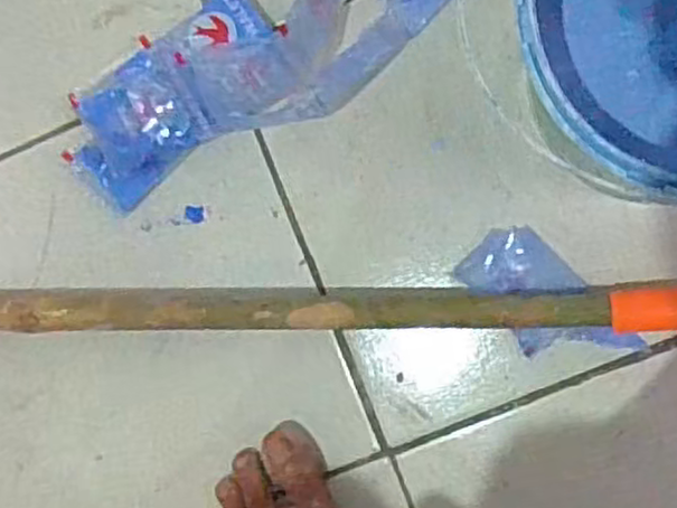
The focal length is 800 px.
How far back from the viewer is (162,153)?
0.572 m

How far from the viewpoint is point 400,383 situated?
558mm

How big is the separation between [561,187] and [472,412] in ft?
0.538

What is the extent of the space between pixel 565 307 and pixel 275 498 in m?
0.235

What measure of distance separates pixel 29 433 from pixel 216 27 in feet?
1.056

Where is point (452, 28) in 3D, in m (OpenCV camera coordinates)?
(0.077, -0.153, 0.535)

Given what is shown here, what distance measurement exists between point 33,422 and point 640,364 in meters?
0.432

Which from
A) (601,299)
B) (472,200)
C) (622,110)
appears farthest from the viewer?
(472,200)

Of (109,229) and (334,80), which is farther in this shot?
(109,229)

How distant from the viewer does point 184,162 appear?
1.892 feet

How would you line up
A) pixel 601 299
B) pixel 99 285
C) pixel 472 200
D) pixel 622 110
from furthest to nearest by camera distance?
pixel 99 285, pixel 472 200, pixel 601 299, pixel 622 110

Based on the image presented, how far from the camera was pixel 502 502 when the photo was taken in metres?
0.543

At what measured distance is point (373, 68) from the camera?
1.783ft

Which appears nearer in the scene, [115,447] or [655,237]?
[655,237]

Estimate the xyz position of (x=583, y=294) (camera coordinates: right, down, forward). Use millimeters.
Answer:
(157, 26, 502)

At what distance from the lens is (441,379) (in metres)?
0.551

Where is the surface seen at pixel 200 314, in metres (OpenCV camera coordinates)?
(-0.091, 0.040, 0.555)

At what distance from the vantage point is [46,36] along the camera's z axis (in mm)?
611

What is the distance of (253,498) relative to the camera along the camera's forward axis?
22.19 inches

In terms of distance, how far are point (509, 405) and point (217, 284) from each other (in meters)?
0.220

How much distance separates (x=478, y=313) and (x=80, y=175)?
11.85 inches

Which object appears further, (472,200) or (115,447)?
(115,447)

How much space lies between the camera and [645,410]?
20.31 inches
